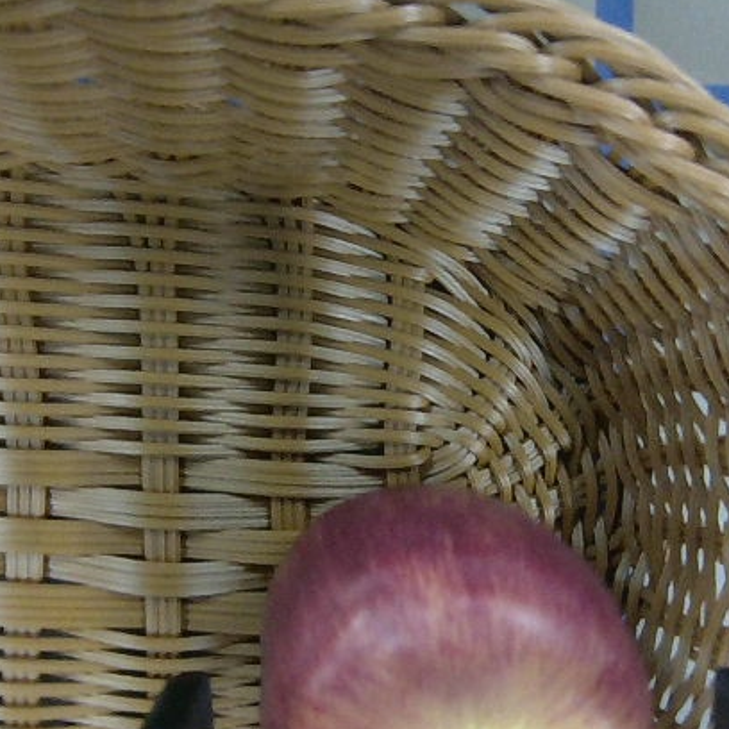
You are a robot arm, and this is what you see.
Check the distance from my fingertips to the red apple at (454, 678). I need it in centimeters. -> 0.7 cm
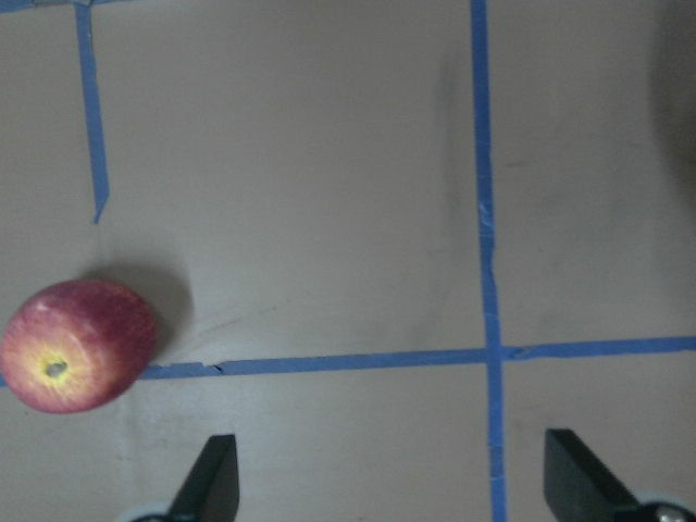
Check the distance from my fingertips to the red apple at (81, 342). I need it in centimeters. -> 19.4 cm
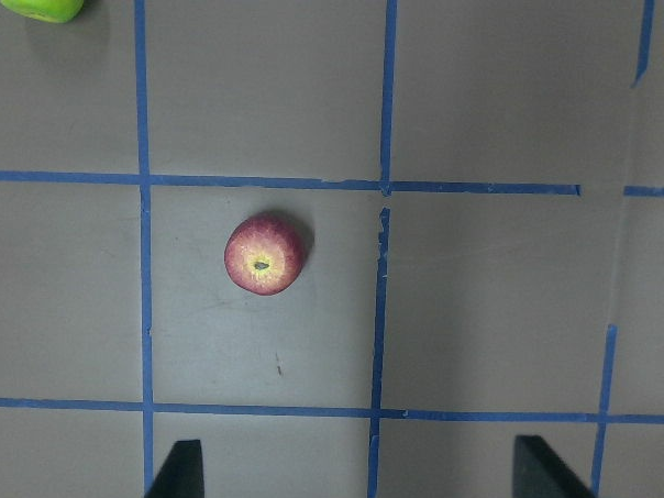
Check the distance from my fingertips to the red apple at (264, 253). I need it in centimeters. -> 30.6 cm
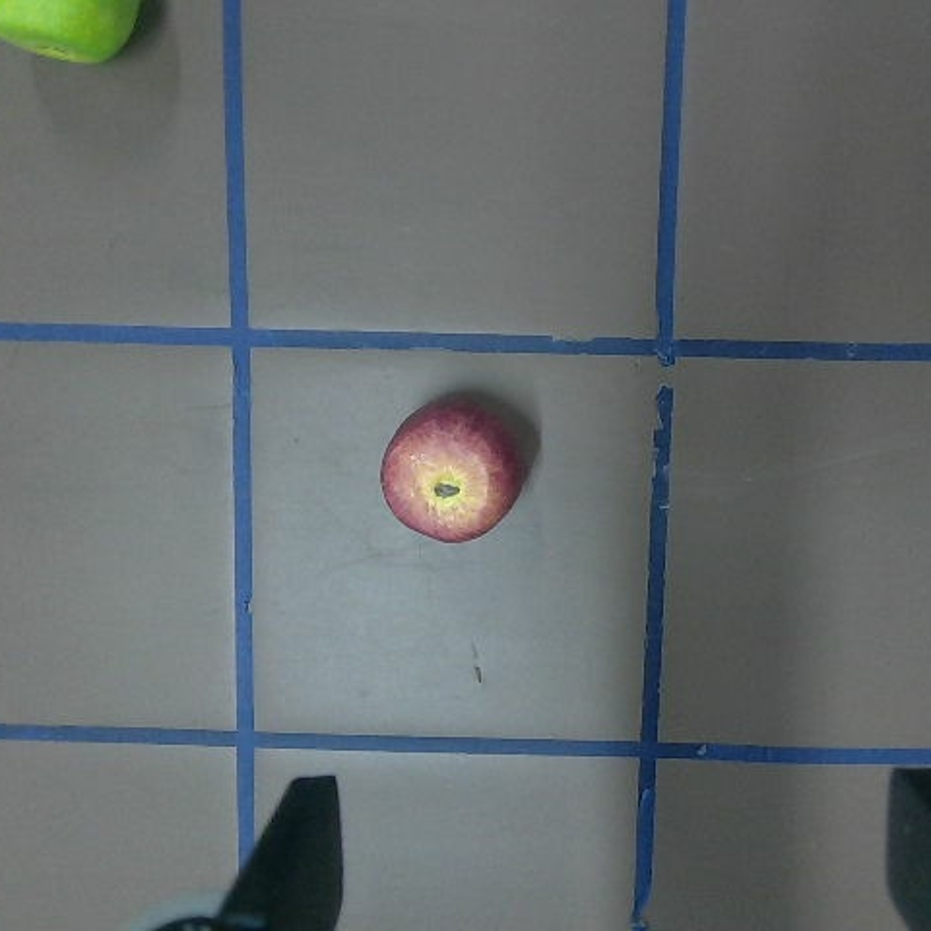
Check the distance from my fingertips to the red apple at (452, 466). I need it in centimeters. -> 30.2 cm
